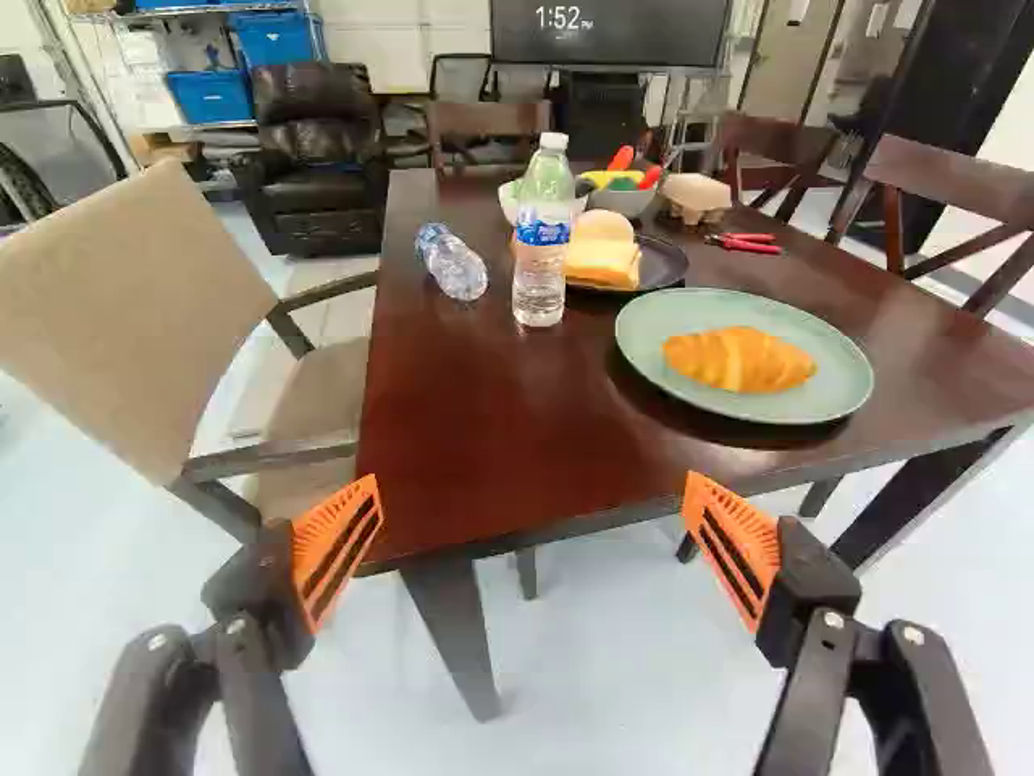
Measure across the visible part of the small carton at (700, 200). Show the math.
True size: about 11.4 cm
Opposite edges: (669, 200), (731, 200)
Size in the image = 731 - 669 = 62 px
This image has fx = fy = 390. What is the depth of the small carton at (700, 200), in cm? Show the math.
Distance from the camera = focal length * true size / size in the image = 390 * 11.4 / 62 = 71.7 cm
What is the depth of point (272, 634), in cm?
10.7
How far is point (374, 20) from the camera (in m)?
2.79
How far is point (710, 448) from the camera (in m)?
0.32
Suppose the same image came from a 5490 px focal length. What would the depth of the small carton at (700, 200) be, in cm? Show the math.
Distance from the camera = focal length * true size / size in the image = 5490 * 11.4 / 62 = 1009.5 cm
